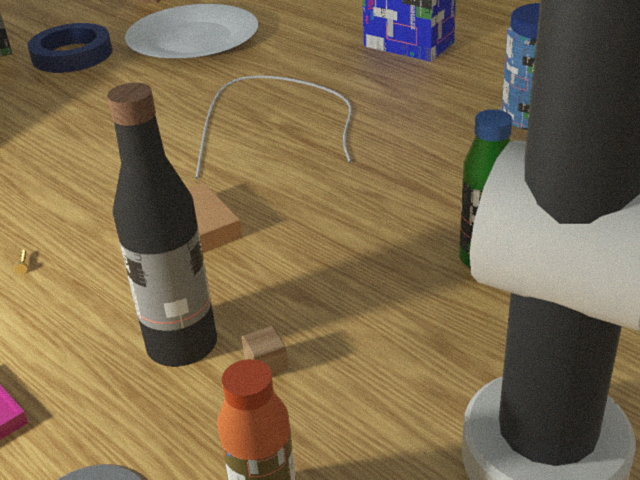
What distance separates the bottle near x=159, y=237 from the camera? (in cm)
Roughly 62.6 centimeters.
please estimate depth for the point at x=534, y=286
(in cm)
About 47.5 centimeters from the camera.
From the camera, how far is the point at x=233, y=458? (in cm)
53.7 centimeters or so.
Is the point at x=575, y=339 nearer the camera than the block near x=266, y=349 is?
Yes
From the camera's point of view, which is nearer: the point at x=605, y=454 or the point at x=428, y=271?
It's the point at x=605, y=454.
Tell me the distance from the camera to the point at x=541, y=392. (in cm)
That's 52.6 centimeters.
